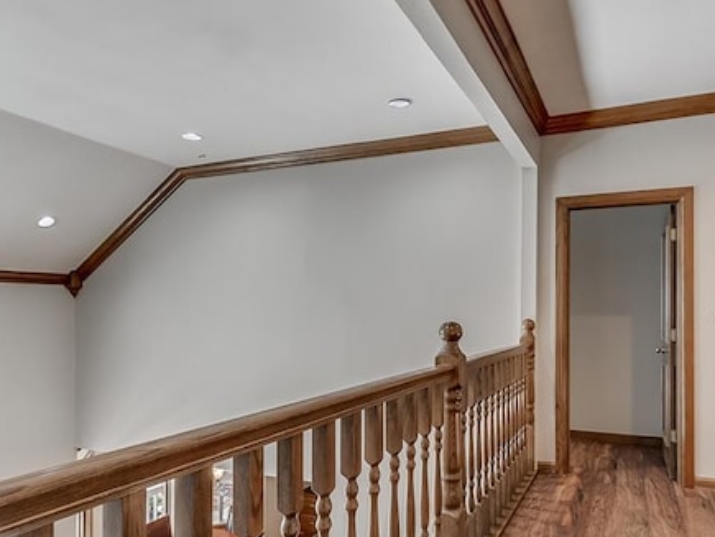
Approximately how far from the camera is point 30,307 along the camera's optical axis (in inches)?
231

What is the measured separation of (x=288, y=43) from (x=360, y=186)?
1.80 m

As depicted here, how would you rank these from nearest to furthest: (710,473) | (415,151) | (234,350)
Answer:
(710,473) → (415,151) → (234,350)

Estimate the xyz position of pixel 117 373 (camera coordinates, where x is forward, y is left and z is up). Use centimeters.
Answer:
(595, 247, -110)

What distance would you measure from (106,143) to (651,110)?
405cm

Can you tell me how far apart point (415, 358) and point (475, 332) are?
21.2 inches

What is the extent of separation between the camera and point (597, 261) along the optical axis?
486 centimetres

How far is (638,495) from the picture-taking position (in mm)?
3166

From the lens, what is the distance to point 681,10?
2.40 m

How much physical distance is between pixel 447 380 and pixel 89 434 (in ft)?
17.8

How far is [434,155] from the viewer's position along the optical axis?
427cm

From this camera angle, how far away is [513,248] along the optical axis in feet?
12.9

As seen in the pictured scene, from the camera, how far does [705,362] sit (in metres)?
3.29

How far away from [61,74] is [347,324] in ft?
8.37

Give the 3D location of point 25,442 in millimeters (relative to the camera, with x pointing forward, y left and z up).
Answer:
(5850, 3344, -1776)

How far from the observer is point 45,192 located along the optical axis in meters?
4.83

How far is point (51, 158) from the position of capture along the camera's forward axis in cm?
451

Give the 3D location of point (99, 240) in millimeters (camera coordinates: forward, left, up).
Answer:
(5820, 2571, 272)

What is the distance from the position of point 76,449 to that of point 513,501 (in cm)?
515

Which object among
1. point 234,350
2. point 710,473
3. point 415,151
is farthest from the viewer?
point 234,350

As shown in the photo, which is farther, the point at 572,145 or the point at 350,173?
the point at 350,173

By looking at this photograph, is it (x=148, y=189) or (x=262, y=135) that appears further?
(x=148, y=189)
